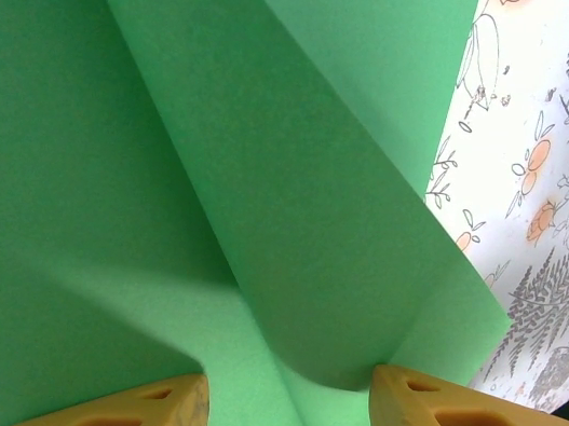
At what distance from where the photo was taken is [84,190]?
61mm

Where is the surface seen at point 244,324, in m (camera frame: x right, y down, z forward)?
(-0.009, 0.024, 0.091)

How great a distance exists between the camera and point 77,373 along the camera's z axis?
71 mm

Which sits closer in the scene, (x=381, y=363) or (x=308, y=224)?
(x=308, y=224)

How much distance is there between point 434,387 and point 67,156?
0.073 metres

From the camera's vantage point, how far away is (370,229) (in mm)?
80

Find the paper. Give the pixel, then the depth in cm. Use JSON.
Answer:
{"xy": [260, 188], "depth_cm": 6.8}

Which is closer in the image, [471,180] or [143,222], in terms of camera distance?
[143,222]

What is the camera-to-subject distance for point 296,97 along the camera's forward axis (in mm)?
63

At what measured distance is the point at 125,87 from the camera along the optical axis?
0.057 meters

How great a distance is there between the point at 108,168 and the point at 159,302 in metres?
0.027

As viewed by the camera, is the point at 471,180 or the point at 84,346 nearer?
the point at 84,346

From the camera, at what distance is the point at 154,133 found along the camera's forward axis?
0.063 metres

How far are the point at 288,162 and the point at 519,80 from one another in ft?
0.291

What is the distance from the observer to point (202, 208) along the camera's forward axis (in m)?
0.074

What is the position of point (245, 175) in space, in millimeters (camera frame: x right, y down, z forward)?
(-6, -6, 66)

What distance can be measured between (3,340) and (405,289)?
2.86 inches

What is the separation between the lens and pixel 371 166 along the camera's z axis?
73 mm
